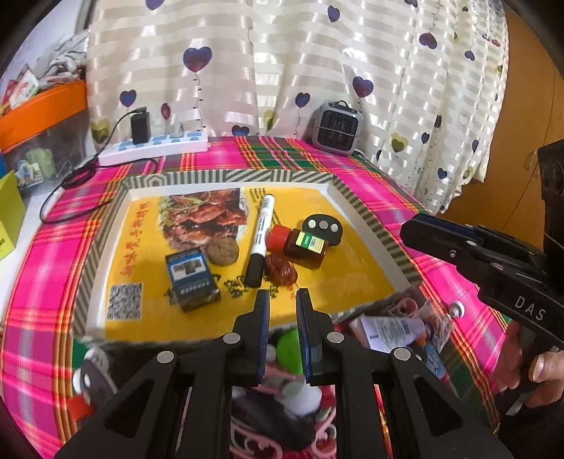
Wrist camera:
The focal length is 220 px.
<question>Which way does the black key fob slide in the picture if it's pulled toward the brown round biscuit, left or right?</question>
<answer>left</answer>
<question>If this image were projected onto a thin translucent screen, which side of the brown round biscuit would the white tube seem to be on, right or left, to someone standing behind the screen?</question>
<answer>left</answer>
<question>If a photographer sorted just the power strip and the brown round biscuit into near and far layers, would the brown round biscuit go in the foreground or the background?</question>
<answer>the foreground</answer>
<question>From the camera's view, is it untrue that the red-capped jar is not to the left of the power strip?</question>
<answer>no</answer>
